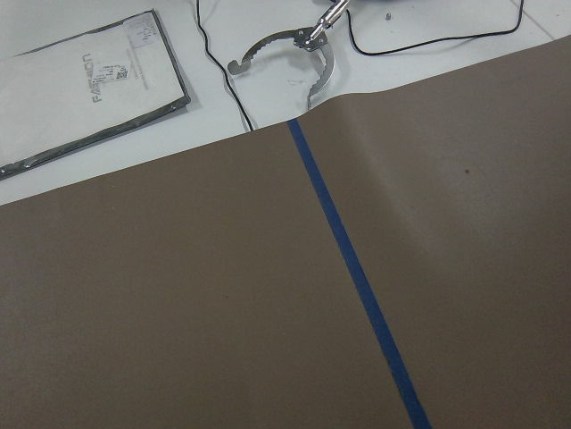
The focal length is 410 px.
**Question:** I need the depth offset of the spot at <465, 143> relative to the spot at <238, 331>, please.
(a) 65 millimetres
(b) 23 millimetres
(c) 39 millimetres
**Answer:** a

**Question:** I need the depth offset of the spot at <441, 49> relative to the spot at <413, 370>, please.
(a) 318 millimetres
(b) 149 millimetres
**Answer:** a

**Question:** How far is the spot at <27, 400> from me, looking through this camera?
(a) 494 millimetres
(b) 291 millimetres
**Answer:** b

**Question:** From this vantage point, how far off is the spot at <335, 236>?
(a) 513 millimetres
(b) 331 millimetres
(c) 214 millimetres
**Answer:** b

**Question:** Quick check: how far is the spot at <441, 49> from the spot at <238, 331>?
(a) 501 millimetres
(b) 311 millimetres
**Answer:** a

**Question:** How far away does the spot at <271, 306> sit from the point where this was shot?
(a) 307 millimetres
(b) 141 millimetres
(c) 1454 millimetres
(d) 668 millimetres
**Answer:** a

